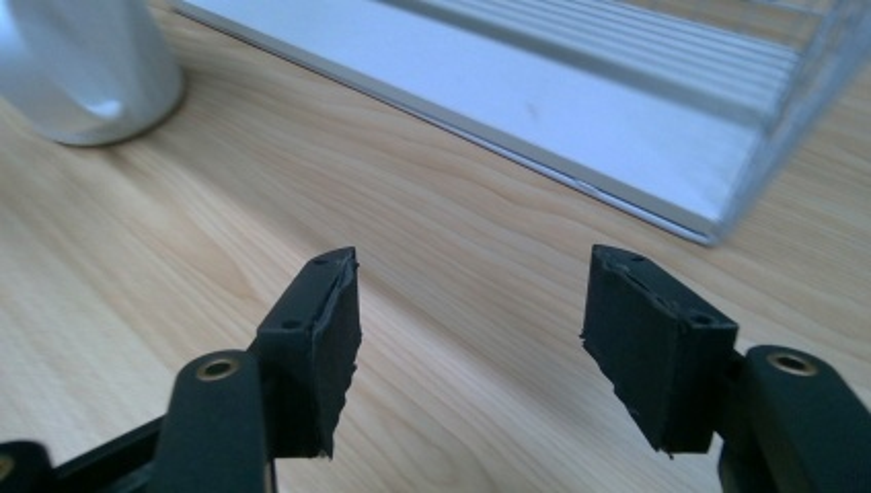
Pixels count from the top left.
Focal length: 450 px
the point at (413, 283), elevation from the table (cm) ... 0
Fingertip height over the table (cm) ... 6
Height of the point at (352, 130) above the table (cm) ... 0
